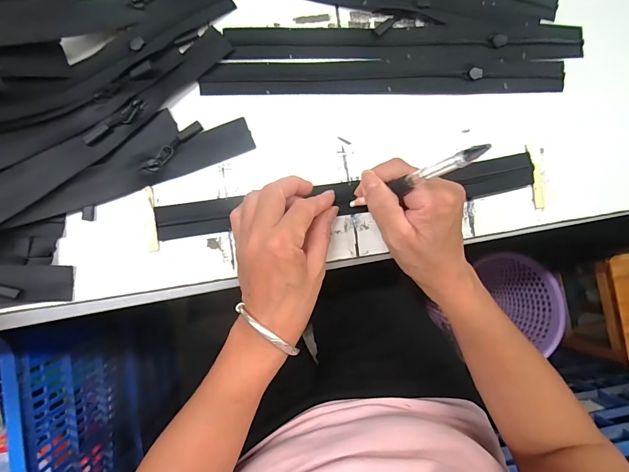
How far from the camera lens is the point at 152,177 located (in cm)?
30.9

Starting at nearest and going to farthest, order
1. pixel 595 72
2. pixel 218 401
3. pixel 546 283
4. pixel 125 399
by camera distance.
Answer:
pixel 218 401 < pixel 595 72 < pixel 125 399 < pixel 546 283

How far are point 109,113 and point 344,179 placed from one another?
0.714ft

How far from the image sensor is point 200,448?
0.911 ft

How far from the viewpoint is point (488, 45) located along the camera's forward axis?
33.6 centimetres

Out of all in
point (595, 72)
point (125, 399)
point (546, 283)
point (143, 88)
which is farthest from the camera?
point (546, 283)

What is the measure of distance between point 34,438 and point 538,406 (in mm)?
597

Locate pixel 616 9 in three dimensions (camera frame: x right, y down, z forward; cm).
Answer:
(31.3, -23.4, 35.7)

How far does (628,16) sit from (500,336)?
357mm

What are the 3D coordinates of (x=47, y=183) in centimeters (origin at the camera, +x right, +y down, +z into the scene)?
(-22.6, -4.4, 29.2)

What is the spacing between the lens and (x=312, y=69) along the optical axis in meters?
0.325

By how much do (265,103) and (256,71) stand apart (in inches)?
1.23

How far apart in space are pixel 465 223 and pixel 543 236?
709mm

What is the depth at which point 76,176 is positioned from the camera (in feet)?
0.979

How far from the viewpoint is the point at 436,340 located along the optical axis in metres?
0.429

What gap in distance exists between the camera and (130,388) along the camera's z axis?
2.336 ft

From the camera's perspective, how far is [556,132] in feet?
1.142

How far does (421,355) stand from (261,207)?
28.2 centimetres

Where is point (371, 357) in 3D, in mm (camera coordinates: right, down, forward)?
(71, 152, 430)

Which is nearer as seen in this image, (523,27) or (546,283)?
(523,27)

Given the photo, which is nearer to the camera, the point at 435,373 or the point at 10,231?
the point at 10,231

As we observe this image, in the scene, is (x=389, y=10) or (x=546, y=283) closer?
(x=389, y=10)

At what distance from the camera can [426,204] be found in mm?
252
